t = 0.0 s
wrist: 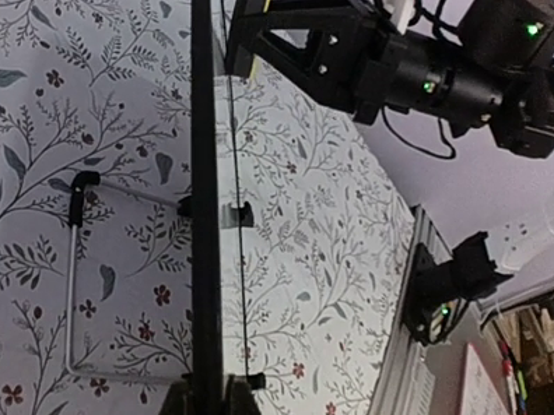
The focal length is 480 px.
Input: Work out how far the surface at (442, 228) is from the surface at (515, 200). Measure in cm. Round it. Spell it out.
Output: sixteen centimetres
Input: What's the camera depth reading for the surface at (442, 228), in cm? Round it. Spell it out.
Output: ninety-two centimetres
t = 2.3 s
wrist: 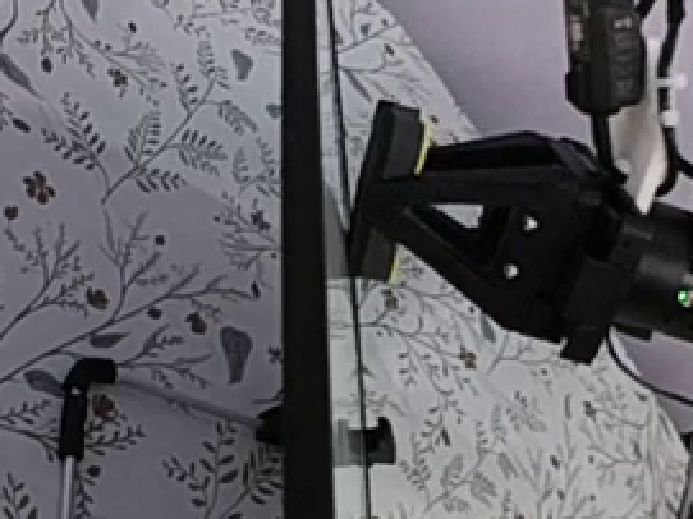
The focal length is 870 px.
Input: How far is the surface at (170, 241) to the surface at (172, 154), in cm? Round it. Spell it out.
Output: six centimetres
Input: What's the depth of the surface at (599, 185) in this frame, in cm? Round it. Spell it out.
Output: thirty-four centimetres
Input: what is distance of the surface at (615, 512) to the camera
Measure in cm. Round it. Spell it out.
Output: sixty-three centimetres
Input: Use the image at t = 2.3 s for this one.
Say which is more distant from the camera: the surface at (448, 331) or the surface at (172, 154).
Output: the surface at (448, 331)
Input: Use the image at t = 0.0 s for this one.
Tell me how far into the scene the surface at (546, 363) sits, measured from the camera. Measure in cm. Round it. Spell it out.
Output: ninety-nine centimetres
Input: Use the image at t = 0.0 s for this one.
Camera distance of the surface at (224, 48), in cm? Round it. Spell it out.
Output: thirty-two centimetres
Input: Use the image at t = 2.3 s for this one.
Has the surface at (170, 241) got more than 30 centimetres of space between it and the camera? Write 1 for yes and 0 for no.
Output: 1
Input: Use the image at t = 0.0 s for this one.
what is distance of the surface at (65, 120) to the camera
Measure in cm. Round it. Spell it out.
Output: thirty-five centimetres
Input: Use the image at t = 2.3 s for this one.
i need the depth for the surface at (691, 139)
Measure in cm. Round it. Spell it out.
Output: seventy-six centimetres
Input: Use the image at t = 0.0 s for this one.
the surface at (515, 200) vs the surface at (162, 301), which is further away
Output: the surface at (515, 200)
